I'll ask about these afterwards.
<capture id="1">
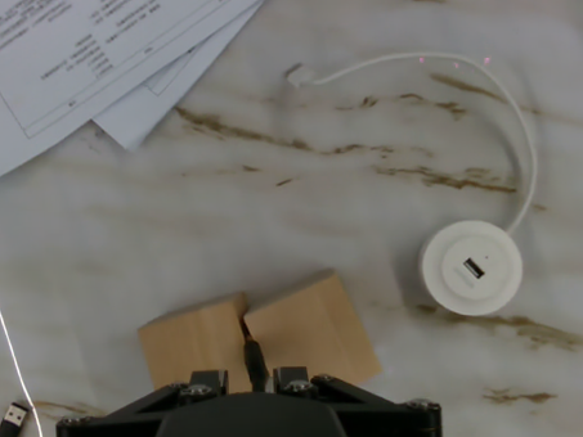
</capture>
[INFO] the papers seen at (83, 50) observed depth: 397mm
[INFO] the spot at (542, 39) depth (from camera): 390mm
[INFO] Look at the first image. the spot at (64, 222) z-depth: 396mm
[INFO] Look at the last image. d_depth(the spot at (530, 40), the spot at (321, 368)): 59mm
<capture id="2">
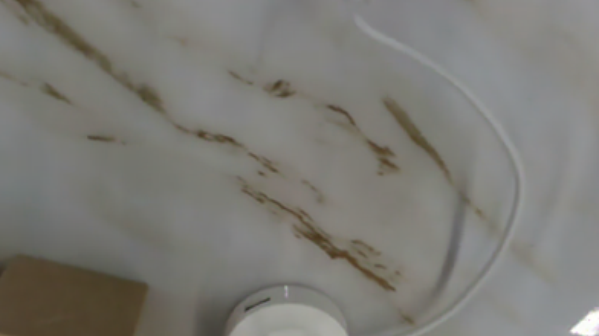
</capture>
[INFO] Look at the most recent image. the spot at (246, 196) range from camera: 300mm
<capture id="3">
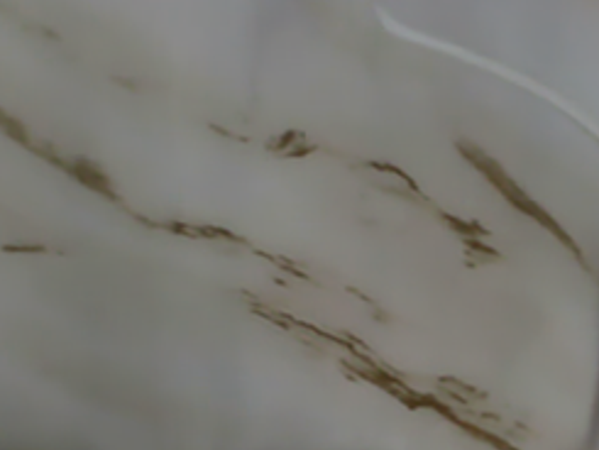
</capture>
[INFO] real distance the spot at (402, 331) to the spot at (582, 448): 64mm
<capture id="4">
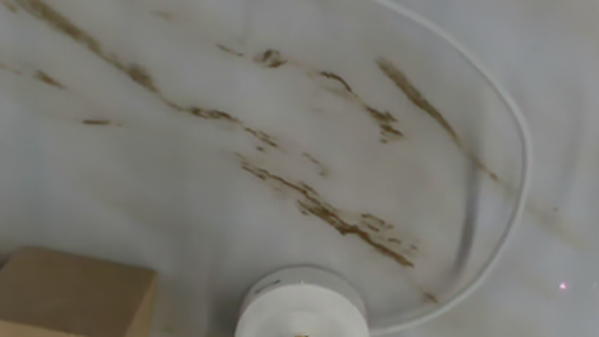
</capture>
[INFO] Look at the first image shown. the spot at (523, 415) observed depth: 384mm
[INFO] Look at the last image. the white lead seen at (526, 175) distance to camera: 289mm
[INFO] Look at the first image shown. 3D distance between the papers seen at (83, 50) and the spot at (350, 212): 216mm
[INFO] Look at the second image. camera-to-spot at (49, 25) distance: 271mm
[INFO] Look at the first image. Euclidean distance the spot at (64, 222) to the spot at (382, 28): 253mm
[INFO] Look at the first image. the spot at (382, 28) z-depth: 393mm
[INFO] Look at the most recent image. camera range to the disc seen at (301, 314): 291mm
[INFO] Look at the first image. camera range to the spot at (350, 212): 391mm
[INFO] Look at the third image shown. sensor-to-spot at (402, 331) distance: 302mm
